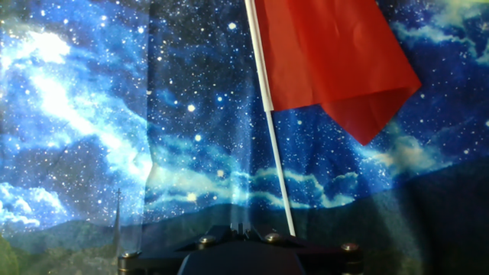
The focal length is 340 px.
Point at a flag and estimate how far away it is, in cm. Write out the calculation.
Position in the image: (338, 67)
Opposite edges: (266, 72), (414, 72)
Size in pixels = 414 - 266 = 148 px
Real size ≈ 16.9 cm
Distance from the camera = focal length × real size / size in pixels = 340 × 16.9 / 148 = 38.8 cm
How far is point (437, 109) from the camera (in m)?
0.40
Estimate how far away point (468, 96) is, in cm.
39.6
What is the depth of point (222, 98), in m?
0.42
